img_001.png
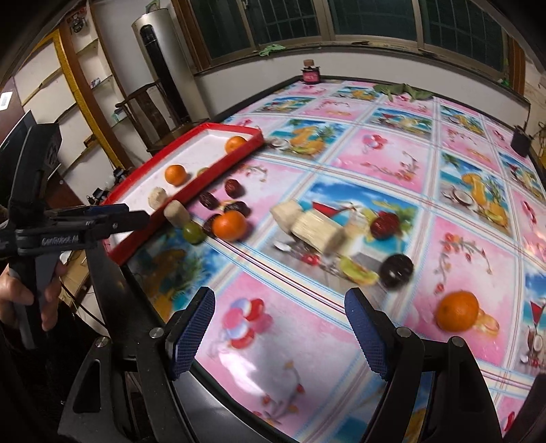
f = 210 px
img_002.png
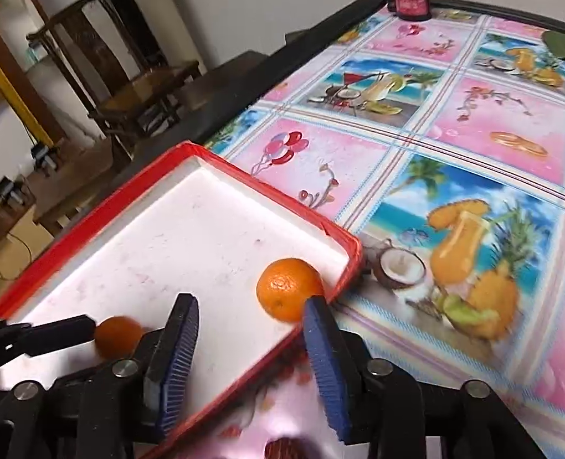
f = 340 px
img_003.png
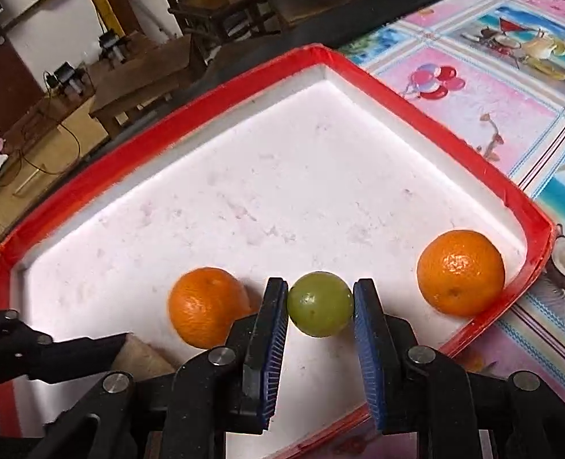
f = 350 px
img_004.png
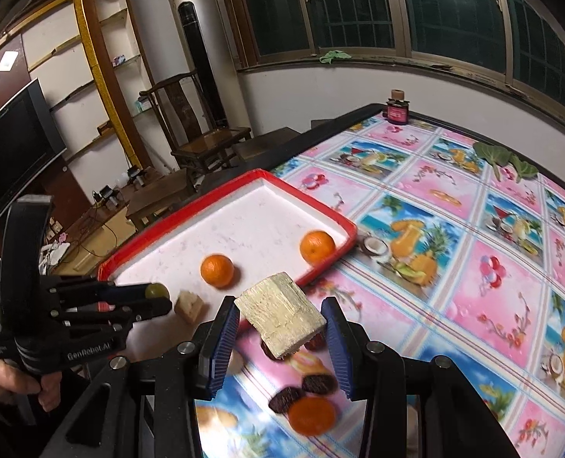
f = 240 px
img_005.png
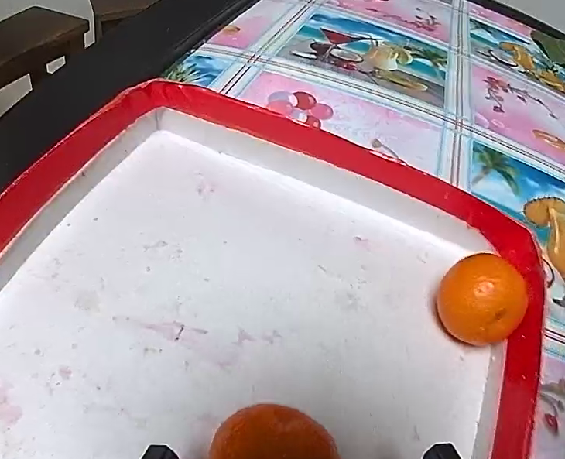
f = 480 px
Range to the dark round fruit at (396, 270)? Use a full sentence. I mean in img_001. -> The distance between the lens and the dark round fruit at (396, 270) is 13.9 centimetres.
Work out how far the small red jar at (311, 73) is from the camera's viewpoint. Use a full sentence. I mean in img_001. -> The camera sees the small red jar at (311, 73) at a depth of 52.5 centimetres.
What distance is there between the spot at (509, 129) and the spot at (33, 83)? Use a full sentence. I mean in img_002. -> In the real scene, the spot at (509, 129) and the spot at (33, 83) are separated by 204.9 centimetres, point to point.
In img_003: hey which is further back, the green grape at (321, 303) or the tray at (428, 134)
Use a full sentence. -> When the green grape at (321, 303) and the tray at (428, 134) are compared by camera distance, the farther is the tray.
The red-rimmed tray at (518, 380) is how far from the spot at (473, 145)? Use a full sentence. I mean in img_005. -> The actual distance between the spot at (473, 145) and the red-rimmed tray at (518, 380) is close to 18.3 centimetres.
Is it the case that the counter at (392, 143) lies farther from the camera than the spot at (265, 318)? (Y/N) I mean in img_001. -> Y
